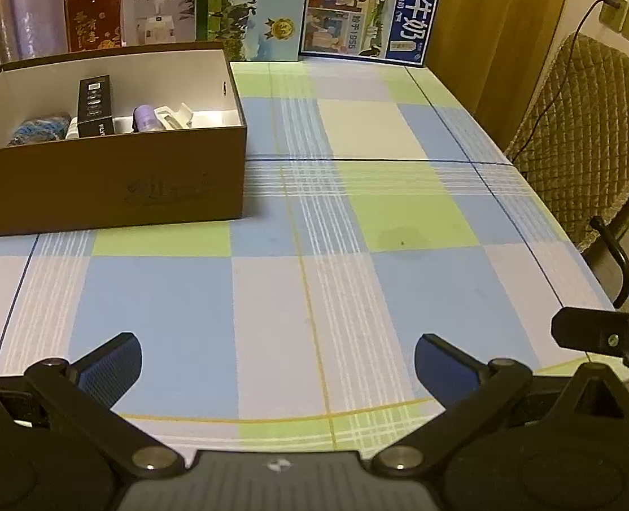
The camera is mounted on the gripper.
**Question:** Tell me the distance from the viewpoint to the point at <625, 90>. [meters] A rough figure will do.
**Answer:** Around 0.72m

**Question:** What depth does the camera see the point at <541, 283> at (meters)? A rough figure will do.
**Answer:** Around 0.46m

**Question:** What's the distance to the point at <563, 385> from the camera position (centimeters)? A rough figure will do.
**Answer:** Around 8cm

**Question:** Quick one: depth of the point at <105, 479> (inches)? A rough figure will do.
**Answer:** Around 2in

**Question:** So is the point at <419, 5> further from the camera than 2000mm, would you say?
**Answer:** No

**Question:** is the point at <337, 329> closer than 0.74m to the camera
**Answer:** Yes

